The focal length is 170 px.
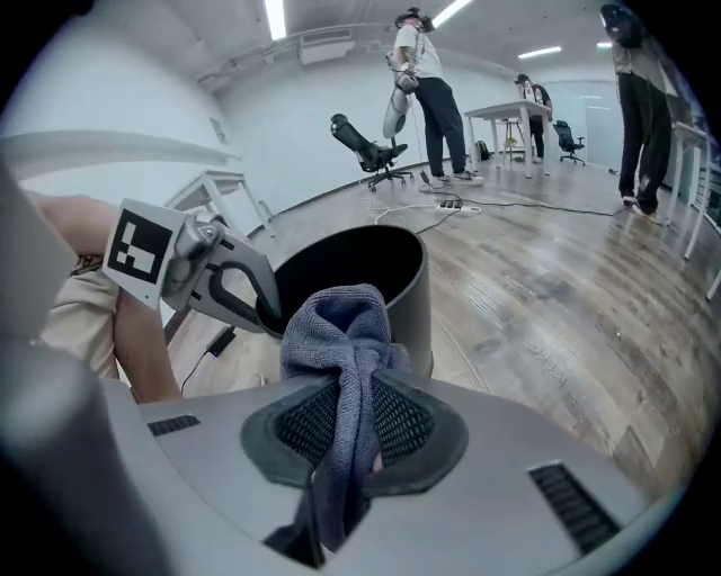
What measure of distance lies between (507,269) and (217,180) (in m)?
1.75

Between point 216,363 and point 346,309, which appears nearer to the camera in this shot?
point 346,309

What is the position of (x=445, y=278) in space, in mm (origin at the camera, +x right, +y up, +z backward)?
(262, 25, -479)

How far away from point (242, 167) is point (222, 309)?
153.09 inches

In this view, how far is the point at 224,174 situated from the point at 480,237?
1754mm

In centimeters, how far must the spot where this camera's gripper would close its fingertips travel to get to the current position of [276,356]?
43.0

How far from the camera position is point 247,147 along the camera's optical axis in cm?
233.0

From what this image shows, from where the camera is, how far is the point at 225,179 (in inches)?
41.39

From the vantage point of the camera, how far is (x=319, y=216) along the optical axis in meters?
1.80

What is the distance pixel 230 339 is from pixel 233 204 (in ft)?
8.46

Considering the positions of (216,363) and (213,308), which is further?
(216,363)

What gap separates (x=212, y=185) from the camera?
83.3 cm

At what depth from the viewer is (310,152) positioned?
2.63 metres

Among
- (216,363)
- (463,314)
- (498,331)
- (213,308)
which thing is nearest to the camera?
(213,308)

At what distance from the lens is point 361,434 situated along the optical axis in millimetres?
88

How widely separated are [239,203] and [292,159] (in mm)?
1297

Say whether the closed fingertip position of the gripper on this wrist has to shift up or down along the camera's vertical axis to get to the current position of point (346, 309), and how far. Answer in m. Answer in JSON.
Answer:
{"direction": "up", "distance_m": 0.038}

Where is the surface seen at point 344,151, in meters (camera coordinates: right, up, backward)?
(-0.264, 2.559, -2.724)

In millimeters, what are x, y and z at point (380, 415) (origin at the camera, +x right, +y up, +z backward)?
(13, -76, -86)

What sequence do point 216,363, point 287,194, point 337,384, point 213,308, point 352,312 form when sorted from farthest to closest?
point 287,194 → point 216,363 → point 213,308 → point 352,312 → point 337,384

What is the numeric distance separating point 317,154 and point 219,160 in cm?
169.9

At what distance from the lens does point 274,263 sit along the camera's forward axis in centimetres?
109.6

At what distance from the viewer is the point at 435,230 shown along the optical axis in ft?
2.39

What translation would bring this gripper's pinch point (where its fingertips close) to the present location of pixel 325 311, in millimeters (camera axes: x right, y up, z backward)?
(-14, 37, -1)

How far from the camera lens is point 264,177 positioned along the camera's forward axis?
8.894ft

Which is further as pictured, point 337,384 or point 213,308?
point 213,308

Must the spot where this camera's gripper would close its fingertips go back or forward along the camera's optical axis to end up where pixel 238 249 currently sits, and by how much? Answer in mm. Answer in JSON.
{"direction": "forward", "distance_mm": 51}
